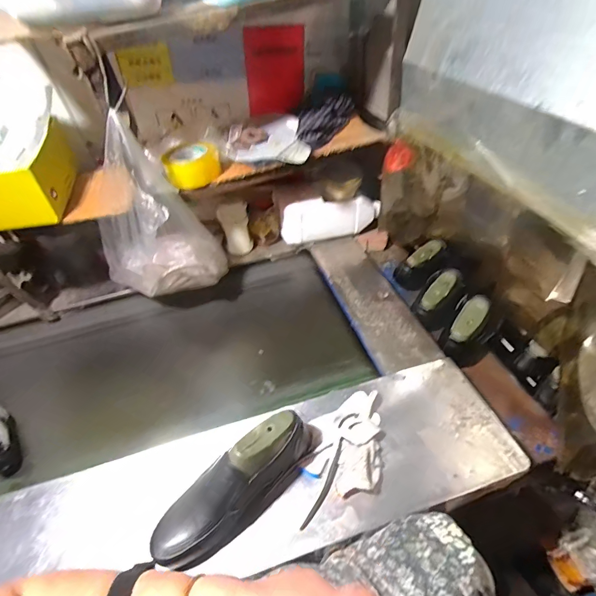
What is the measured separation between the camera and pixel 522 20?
521mm

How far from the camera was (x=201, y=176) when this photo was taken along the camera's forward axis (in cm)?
83.5

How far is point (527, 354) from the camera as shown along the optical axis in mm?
738

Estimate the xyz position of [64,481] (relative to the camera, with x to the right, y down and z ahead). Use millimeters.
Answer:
(-378, 297, 586)

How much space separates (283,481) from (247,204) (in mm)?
693

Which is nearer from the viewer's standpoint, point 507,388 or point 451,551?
point 451,551

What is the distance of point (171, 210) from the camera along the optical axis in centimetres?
75.5

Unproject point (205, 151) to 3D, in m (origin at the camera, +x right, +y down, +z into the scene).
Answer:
(-0.210, -0.330, 0.816)

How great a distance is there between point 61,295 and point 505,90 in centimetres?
106.6

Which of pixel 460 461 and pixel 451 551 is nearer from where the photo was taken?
pixel 451 551

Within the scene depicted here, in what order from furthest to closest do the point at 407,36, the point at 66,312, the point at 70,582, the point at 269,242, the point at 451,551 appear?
the point at 269,242
the point at 66,312
the point at 407,36
the point at 451,551
the point at 70,582

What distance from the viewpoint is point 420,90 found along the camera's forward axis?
2.406 ft

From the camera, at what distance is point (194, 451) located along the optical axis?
2.043ft

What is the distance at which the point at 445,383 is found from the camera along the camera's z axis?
0.66 meters

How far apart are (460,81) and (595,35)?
0.22m

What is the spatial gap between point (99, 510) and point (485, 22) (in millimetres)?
988

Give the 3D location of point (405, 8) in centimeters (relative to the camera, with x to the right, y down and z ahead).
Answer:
(20.5, -54.9, 68.8)

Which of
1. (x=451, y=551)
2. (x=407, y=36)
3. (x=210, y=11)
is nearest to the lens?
(x=451, y=551)

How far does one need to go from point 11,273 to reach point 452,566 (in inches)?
42.39

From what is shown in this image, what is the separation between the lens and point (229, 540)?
515 millimetres

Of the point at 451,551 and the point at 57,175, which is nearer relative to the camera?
the point at 451,551

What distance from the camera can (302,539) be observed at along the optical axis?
50.9cm

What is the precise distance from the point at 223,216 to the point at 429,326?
588 mm
